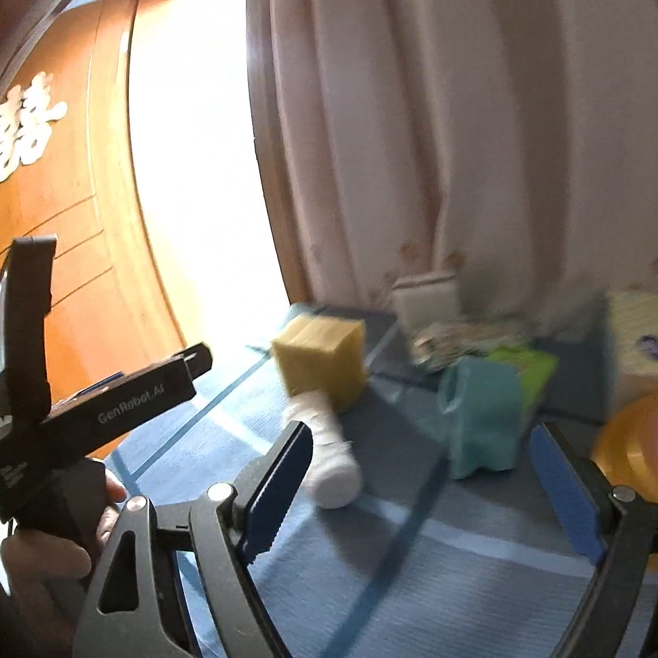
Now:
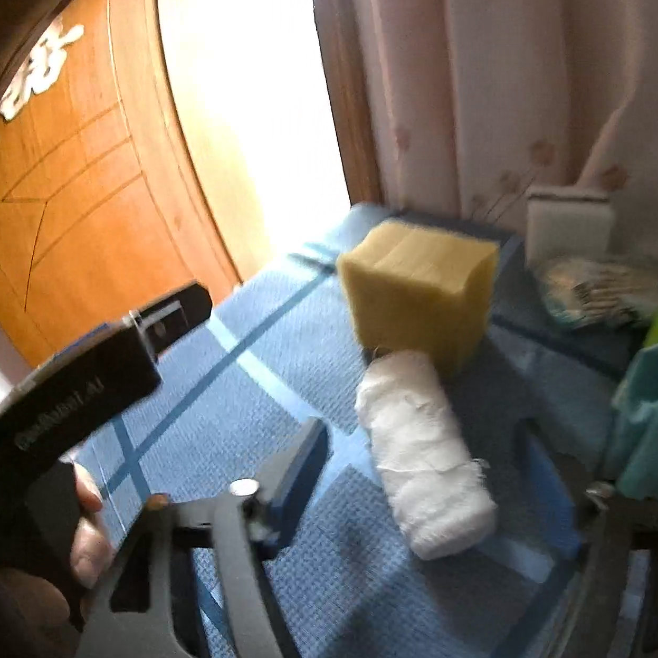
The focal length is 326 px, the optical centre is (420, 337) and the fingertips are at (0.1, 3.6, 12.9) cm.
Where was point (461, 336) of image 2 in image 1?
[344, 381]
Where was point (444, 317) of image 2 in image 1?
[328, 367]
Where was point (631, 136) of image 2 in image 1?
[458, 228]
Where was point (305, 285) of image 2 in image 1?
[254, 364]
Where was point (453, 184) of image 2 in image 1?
[354, 284]
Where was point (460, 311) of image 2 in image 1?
[337, 362]
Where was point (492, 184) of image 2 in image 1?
[379, 281]
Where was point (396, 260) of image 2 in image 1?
[301, 338]
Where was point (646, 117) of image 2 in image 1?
[465, 212]
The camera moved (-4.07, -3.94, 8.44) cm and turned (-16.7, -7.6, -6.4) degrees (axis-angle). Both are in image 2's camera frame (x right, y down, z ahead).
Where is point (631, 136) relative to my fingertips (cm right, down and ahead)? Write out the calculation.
Match in image 1: (458, 228)
Lens distortion: too large to triangulate
Depth by eye ≈ 12.6 cm
Right of the camera ≈ 11.7 cm
Down from the camera ≈ -11.1 cm
Offset = (right, down, depth) − fingertips = (11.7, -11.1, 12.6) − (0.1, 3.6, 12.9) = (11.6, -14.7, -0.3) cm
Between the fingers? no
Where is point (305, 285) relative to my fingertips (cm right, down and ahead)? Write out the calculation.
Match in image 1: (254, 364)
Lens distortion: too large to triangulate
Depth by eye ≈ 22.1 cm
Right of the camera ≈ -8.2 cm
Down from the camera ≈ -3.7 cm
Offset = (right, down, depth) − fingertips = (-8.2, -3.7, 22.1) − (0.1, 3.6, 12.9) = (-8.3, -7.3, 9.2) cm
Between the fingers? no
